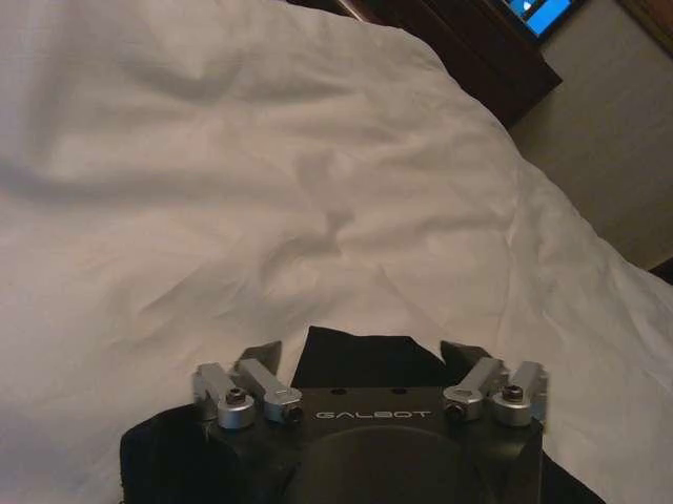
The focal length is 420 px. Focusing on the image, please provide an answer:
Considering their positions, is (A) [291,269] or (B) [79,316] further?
(A) [291,269]

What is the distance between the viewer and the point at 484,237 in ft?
1.650

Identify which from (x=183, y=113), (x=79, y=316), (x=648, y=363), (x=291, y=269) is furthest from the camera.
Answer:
(x=648, y=363)

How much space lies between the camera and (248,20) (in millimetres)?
399

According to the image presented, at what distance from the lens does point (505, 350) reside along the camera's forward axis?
365 millimetres

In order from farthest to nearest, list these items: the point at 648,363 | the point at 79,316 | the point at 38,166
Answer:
the point at 648,363 → the point at 38,166 → the point at 79,316

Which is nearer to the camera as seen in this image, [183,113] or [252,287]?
[252,287]

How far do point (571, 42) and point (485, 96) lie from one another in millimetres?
738

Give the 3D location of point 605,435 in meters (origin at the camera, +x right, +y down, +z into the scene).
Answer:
(0.249, 0.166, 0.389)

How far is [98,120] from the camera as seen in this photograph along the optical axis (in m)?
0.226

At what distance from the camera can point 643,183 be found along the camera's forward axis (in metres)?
2.874

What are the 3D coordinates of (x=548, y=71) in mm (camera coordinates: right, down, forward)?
(1208, -1088, 2397)

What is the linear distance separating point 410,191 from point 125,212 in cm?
31.3

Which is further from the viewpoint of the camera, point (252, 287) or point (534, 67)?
point (534, 67)

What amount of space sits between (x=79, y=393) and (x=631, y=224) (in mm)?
3624

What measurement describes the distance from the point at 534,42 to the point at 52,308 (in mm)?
3270

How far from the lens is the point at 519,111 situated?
2530 millimetres

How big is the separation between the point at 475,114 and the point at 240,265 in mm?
967

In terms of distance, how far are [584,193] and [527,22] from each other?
1252mm

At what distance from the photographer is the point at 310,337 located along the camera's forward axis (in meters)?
0.226

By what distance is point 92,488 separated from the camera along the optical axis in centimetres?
13.5

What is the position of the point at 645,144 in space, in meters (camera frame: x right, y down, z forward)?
(2.049, -0.773, 2.778)

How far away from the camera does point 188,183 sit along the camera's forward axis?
246 mm
